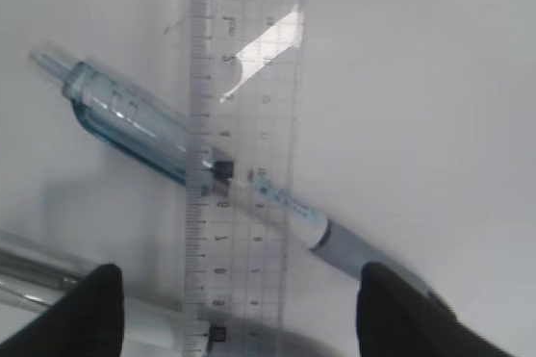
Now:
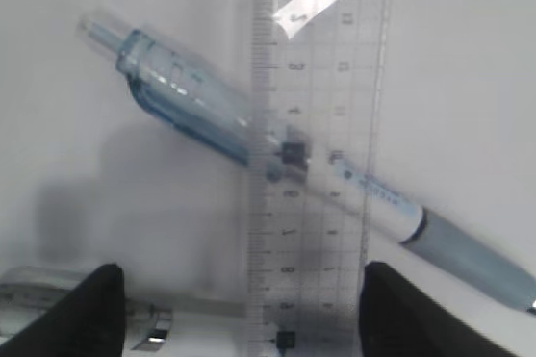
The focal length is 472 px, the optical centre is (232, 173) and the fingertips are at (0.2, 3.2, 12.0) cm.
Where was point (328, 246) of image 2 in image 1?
[254, 251]
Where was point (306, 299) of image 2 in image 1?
[236, 298]
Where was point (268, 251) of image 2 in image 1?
[203, 254]
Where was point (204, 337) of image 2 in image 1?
[146, 326]
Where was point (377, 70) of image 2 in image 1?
[294, 103]
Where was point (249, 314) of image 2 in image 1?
[185, 310]
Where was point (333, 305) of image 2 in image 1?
[259, 303]
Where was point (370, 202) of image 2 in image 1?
[288, 213]
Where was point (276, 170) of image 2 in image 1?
[210, 184]
